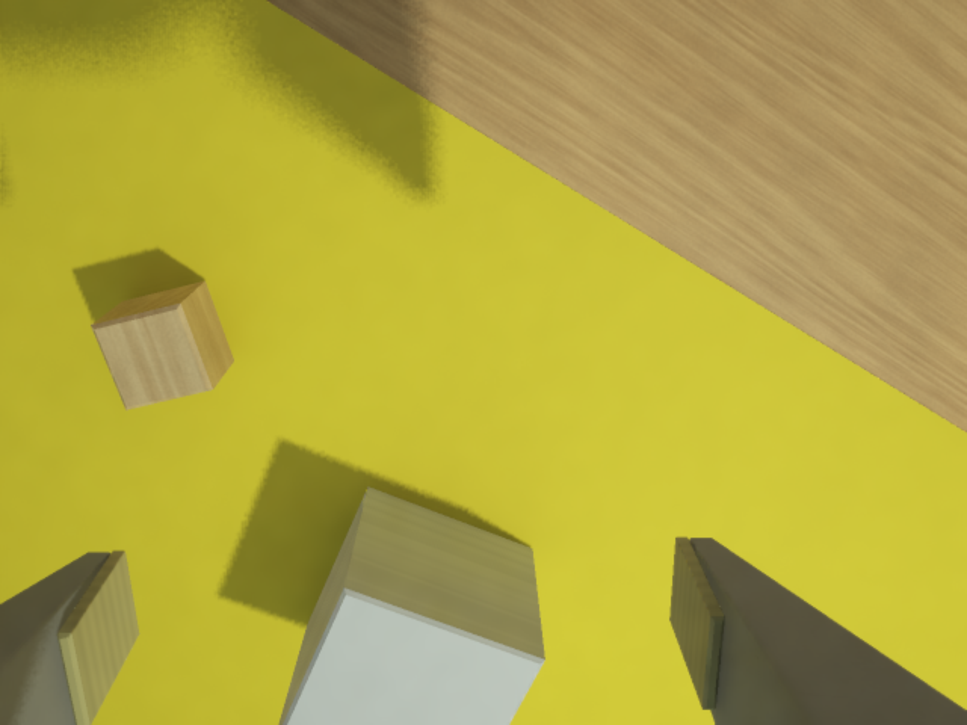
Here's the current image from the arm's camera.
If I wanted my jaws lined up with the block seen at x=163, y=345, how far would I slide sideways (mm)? Something like 67 millimetres left.
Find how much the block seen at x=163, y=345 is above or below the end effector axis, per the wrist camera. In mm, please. Nudge it 8 millimetres up.
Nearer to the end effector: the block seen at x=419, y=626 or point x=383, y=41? It's the block seen at x=419, y=626.
